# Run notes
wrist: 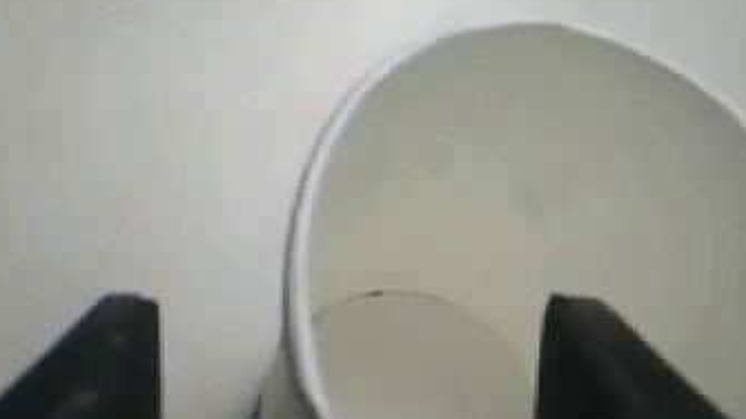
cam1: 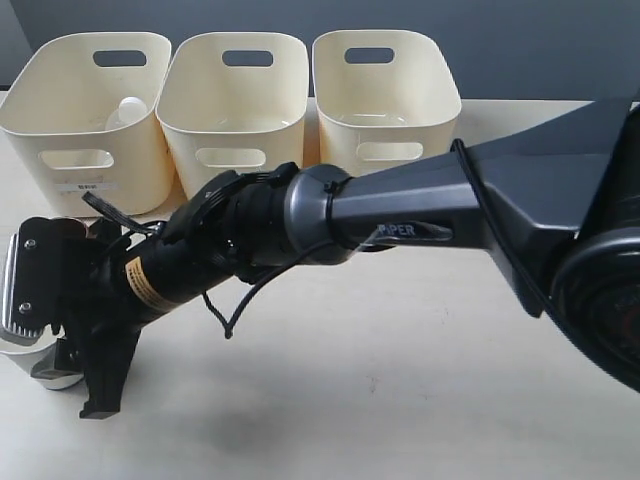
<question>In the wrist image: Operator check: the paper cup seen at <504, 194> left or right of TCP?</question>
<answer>Right.</answer>
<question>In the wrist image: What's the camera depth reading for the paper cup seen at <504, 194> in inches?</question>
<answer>7.1in.</answer>
